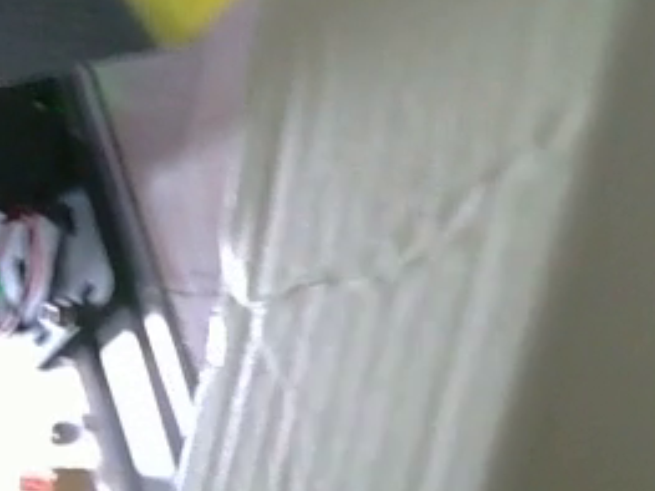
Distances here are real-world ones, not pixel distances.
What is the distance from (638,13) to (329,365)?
0.123 feet

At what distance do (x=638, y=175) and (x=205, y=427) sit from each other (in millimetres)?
46

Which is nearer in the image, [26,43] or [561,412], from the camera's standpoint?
[561,412]

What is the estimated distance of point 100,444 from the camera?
0.405 meters

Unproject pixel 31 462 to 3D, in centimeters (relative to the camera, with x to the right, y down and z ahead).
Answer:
(-12.8, 9.5, 43.7)

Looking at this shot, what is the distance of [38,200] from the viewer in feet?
1.459

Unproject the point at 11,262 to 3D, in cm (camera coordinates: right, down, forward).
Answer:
(-14.2, 0.8, 45.6)

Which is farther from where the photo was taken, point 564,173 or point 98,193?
point 98,193

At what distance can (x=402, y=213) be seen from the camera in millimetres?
80

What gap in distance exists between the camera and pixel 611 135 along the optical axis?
0.071 m

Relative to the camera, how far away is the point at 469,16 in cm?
7.8

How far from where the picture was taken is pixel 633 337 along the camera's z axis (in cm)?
7.8

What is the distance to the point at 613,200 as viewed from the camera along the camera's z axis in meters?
0.074

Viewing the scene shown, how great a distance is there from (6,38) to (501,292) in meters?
0.092

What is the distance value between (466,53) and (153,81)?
352mm

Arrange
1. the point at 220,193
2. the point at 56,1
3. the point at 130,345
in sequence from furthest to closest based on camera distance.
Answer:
the point at 130,345
the point at 220,193
the point at 56,1

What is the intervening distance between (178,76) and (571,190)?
13.71 inches

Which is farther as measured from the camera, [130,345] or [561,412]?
[130,345]

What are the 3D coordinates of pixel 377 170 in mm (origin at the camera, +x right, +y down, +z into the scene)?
(4, -6, 81)

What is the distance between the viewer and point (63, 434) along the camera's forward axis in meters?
0.419

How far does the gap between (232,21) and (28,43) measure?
0.256 meters

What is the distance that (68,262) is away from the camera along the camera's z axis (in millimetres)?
431

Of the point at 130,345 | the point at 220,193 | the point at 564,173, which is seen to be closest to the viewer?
the point at 564,173
